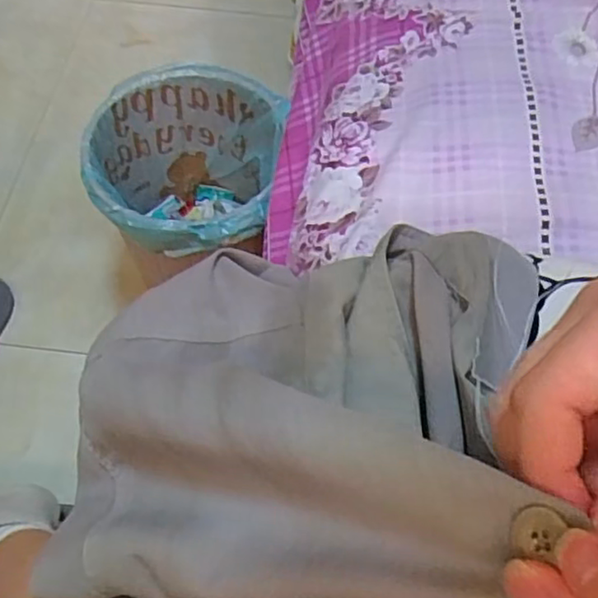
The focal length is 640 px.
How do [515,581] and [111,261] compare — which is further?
[111,261]

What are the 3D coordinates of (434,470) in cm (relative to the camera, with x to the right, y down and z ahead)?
(4.0, 5.1, 18.8)

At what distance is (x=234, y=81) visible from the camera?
808 millimetres

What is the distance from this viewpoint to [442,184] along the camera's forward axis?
52.6 centimetres

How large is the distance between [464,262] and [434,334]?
4.2 cm

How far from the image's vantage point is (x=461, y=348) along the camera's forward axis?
0.317 m

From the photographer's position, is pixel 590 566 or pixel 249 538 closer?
pixel 590 566

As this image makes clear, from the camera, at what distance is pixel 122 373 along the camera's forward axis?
304 mm

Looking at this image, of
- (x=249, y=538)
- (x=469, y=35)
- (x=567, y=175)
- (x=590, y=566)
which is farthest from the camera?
(x=469, y=35)

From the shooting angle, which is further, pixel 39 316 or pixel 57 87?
pixel 57 87

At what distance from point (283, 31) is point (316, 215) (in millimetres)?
892

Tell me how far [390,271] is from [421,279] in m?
0.017

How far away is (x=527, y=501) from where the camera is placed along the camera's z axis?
0.547 ft

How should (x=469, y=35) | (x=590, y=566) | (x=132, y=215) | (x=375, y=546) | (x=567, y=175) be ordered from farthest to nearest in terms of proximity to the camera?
(x=132, y=215) → (x=469, y=35) → (x=567, y=175) → (x=375, y=546) → (x=590, y=566)

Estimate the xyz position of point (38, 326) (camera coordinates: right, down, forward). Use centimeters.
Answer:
(-37.9, 4.0, 92.8)

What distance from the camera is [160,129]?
2.865ft

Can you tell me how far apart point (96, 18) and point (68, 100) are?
0.196m

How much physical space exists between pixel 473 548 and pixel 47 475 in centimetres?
79.1

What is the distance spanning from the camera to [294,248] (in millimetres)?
549

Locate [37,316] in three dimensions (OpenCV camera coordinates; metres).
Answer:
(-0.382, 0.026, 0.932)

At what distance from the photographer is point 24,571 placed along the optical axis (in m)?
0.575

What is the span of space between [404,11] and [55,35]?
824 millimetres

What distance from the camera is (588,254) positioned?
0.496m
